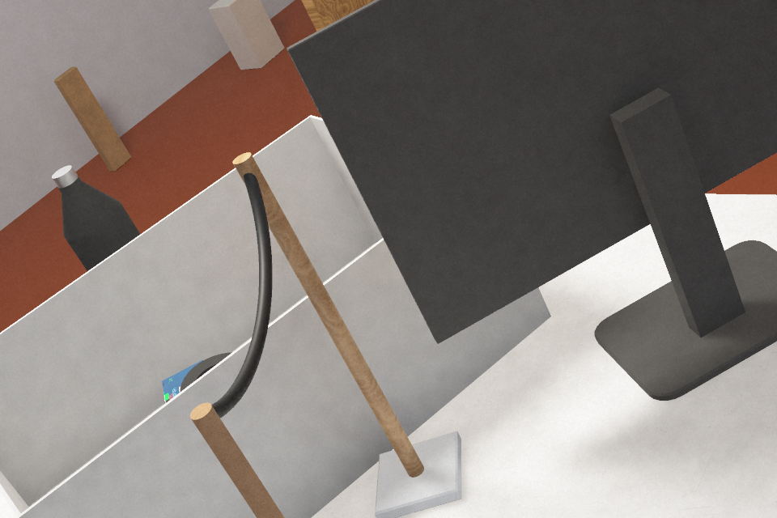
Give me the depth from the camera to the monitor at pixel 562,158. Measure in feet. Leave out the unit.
3.8
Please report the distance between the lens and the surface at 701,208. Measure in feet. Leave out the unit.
4.0
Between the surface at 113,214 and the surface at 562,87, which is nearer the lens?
surface at 562,87
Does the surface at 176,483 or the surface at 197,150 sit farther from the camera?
surface at 197,150
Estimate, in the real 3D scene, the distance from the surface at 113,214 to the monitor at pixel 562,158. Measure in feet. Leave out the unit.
2.3
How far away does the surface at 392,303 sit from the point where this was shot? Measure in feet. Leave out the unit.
4.3
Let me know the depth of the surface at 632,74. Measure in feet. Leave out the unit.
3.8
